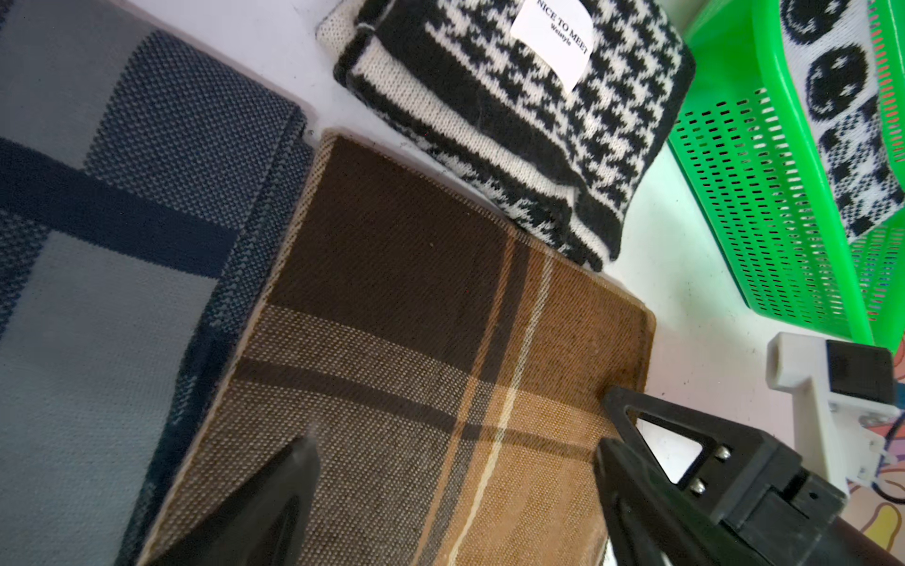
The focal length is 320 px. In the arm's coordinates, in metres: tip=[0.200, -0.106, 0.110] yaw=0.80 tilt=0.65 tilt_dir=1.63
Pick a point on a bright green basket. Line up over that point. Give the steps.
Bright green basket: at (827, 286)
Going straight down, the gripper lands at: (390, 387)
Gap right in the image ≈ 0.377 m
Gap up in the image ≈ 0.044 m
Image right, in the arm's axes = (cos(yaw), sin(yaw)) = (cos(0.80), sin(0.80)) = (0.697, 0.717)
Image up, in the arm's axes = (-sin(yaw), cos(yaw)) = (-0.717, 0.697)
Move = gap right × image right + gap up × image up = 0.377 × (0.697, 0.717) + 0.044 × (-0.717, 0.697) = (0.231, 0.301) m
Goal = tip + move = (0.200, -0.106) + (0.231, 0.301) = (0.431, 0.195) m
Distance to move = √(0.231² + 0.301²) = 0.379 m
Lined up already (within 0.02 m)? 0.379 ≥ 0.02, so no
